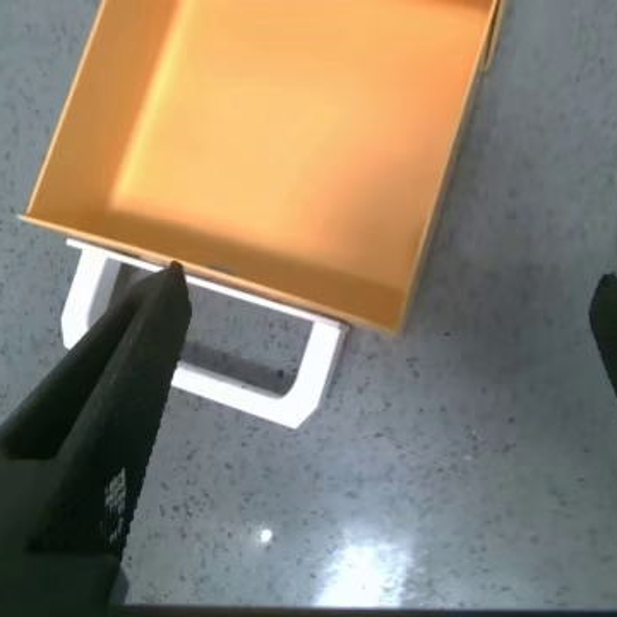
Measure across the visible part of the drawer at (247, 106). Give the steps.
True span ≈ 20.2 cm
Opposite edges: (84, 55), (447, 170)
Span in the image = √((447 - 84)² + (170 - 55)²) = 381 px
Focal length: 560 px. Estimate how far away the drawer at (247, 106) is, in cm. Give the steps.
Distance = focal length × true span / span in the image = 560 × 20.2 / 381 = 29.7 cm
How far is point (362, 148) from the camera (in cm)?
31.8
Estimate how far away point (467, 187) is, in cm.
31.0
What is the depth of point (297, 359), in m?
0.309
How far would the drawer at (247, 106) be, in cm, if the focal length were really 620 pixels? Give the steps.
Distance = focal length × true span / span in the image = 620 × 20.2 / 381 = 32.9 cm
